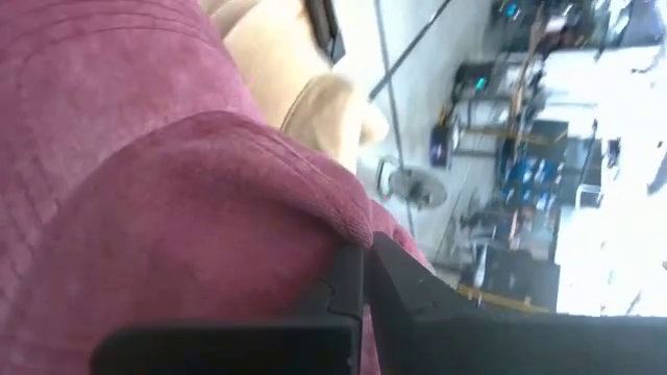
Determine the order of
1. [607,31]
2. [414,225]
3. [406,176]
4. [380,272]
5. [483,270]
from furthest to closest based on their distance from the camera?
[607,31]
[414,225]
[406,176]
[483,270]
[380,272]

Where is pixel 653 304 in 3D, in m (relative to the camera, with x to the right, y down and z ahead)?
(3.648, 1.314, 3.804)

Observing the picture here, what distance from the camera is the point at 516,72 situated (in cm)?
480.2

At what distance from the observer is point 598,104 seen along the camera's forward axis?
4.428m

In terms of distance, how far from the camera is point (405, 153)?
364.3cm

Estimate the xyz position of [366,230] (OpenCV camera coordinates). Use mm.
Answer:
(10, 13, 102)

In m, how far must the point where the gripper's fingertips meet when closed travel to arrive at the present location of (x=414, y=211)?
3.644

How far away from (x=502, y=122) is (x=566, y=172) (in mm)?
1039

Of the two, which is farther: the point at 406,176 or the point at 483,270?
the point at 406,176

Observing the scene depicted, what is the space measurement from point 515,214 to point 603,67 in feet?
7.427

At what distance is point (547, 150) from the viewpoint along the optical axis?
14.111 ft

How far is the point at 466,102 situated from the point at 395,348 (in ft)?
17.220

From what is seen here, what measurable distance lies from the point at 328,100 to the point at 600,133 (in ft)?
17.826

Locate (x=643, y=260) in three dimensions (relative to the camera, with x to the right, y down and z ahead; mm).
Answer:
(3664, 847, 3940)

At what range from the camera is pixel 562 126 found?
4.251 metres

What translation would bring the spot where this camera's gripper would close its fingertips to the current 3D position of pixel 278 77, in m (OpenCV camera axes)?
(-0.057, -0.113, 0.177)

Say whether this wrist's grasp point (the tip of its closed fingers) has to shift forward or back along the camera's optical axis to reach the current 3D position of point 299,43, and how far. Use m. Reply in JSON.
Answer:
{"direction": "forward", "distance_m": 0.200}

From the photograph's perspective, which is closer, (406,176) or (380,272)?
(380,272)

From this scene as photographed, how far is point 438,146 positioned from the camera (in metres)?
4.348

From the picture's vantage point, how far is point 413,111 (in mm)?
3629

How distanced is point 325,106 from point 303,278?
0.218 metres

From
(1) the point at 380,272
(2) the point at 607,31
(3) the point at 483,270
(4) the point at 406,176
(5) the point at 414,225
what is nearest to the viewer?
(1) the point at 380,272

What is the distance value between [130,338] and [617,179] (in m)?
5.567

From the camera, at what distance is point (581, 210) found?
428.9 cm

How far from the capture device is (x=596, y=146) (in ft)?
14.210

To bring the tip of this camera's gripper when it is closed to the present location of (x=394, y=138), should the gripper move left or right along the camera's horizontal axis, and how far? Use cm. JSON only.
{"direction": "right", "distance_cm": 60.2}

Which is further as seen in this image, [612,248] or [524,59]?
[524,59]
